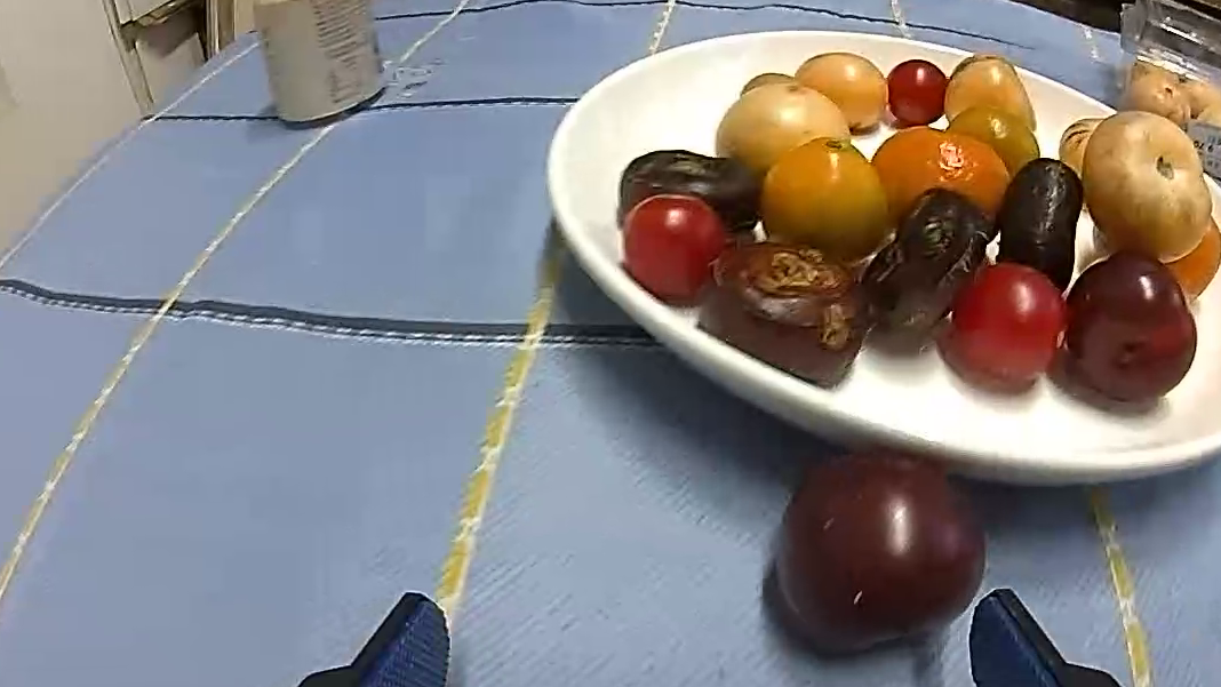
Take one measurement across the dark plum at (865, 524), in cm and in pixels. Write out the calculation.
Actual span ≈ 3.7 cm
Endpoints: (848, 454), (893, 641)
Span in the image = √((893 - 848)² + (641 - 454)²) = 192 px
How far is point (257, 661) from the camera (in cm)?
12.9
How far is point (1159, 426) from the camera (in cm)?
16.8
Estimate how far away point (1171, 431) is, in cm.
16.3
